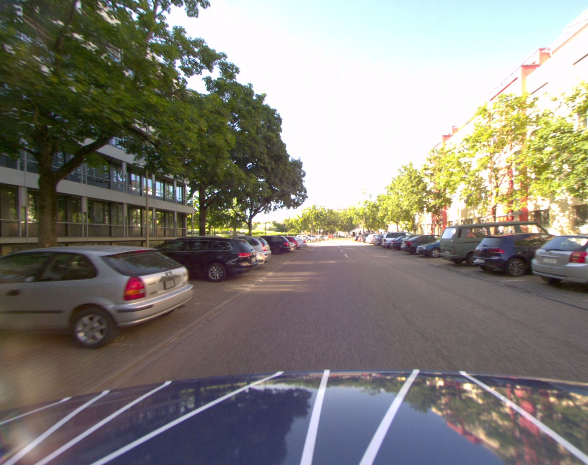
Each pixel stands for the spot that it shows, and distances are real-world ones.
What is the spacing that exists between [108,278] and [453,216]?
1571 inches

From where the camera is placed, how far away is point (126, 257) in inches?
192

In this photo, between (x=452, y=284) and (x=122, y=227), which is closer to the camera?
(x=452, y=284)

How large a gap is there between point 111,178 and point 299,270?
2081 centimetres

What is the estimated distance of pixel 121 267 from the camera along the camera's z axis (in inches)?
172

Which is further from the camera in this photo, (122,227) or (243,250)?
(122,227)

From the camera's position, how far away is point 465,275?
950 cm

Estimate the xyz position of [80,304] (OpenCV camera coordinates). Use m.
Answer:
(-2.76, 0.96, 3.87)

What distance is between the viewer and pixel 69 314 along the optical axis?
3.87 m

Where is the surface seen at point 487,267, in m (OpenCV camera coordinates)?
(6.68, 1.19, 8.24)

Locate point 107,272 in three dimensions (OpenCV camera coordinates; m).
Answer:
(-2.61, 0.57, 4.15)

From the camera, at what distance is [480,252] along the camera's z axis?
8762mm

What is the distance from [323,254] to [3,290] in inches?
717

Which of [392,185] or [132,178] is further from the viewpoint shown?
[392,185]

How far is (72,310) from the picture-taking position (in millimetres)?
3869

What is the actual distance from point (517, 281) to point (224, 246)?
9.80 meters

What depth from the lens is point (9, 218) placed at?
696 inches

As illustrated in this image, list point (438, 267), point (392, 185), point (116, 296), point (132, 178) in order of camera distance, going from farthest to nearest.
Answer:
point (392, 185) > point (132, 178) > point (438, 267) > point (116, 296)

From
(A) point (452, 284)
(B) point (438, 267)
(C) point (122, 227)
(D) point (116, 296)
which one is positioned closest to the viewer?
(D) point (116, 296)

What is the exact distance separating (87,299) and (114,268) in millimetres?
522

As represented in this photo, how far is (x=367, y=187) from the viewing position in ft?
187

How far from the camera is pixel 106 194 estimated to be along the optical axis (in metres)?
22.7

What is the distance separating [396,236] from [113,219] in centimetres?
2553
